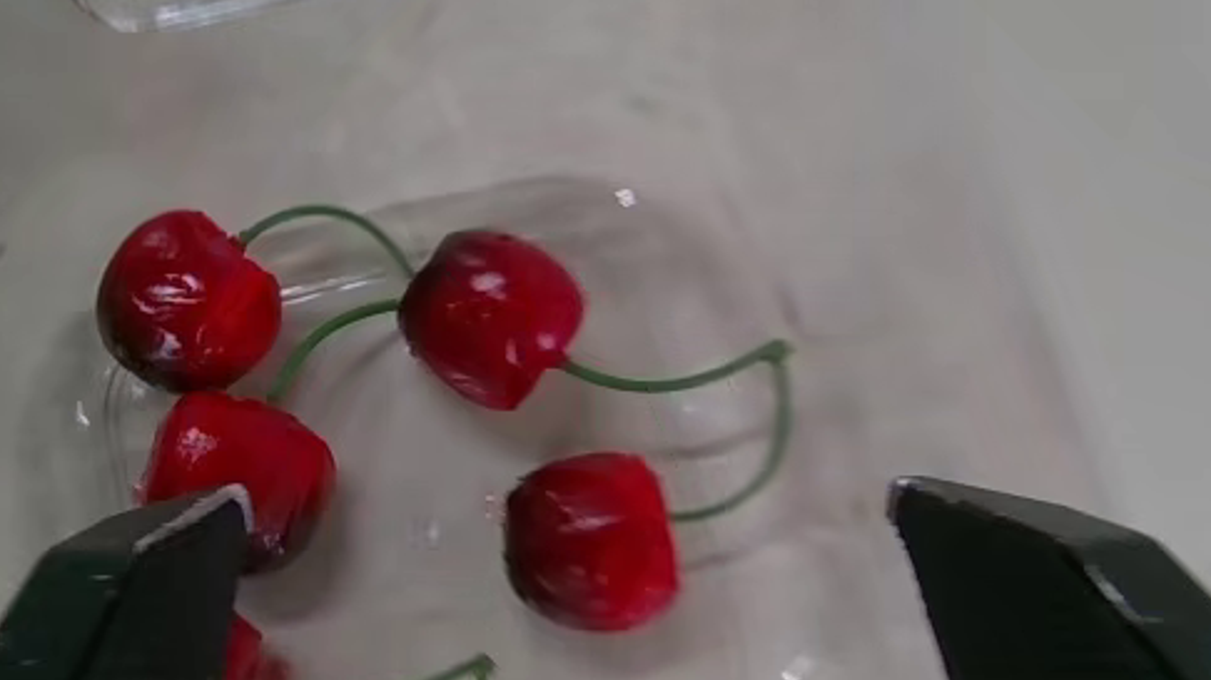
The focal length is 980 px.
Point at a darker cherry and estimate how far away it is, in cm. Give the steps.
Position in the image: (589, 554)
Edge pixels: (574, 457), (603, 631)
Apparent size = sqrt((603 - 574)^2 + (631 - 457)^2) = 176 px
Real size: about 3.0 cm
Distance from the camera = focal length * real size / apparent size = 980 * 3.0 / 176 = 16.7 cm
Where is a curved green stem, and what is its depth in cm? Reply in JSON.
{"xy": [753, 486], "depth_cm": 18.3}
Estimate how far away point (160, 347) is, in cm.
16.7
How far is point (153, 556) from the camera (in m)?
0.076
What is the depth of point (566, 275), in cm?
17.2
